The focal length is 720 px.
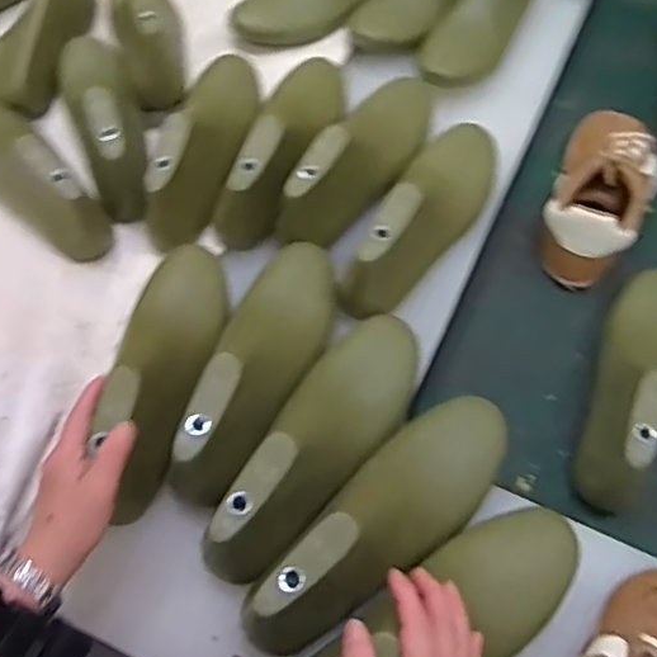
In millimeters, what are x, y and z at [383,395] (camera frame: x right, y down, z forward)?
(45, 55, 599)

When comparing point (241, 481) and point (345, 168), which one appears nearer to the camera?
point (241, 481)

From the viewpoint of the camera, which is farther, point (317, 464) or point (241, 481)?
point (317, 464)

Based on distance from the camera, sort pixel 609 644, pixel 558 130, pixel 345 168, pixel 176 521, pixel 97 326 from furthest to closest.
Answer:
pixel 558 130, pixel 345 168, pixel 97 326, pixel 176 521, pixel 609 644

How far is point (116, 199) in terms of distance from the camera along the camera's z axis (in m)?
0.700

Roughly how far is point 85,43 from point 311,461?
0.549m

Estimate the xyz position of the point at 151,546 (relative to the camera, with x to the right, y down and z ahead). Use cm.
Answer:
(-13.9, 17.1, 55.2)

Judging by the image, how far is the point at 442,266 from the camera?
720 mm

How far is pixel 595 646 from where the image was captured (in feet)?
1.646

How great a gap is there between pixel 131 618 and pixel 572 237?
21.31 inches

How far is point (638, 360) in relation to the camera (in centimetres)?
65.9

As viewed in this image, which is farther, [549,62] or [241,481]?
[549,62]

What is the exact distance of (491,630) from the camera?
51.7 centimetres

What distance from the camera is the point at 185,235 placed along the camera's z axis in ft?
2.356

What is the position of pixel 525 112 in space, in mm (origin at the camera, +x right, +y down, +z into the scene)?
(231, -254, 869)

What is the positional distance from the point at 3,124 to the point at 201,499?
488 mm

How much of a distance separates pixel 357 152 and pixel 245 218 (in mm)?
133

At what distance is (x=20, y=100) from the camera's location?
78.8 centimetres

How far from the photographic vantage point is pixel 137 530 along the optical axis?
554 millimetres

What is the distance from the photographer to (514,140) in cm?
84.5

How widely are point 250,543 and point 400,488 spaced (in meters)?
0.119

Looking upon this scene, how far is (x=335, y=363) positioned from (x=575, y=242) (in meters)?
0.298

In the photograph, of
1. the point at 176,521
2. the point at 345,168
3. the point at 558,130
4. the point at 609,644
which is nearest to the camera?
the point at 609,644
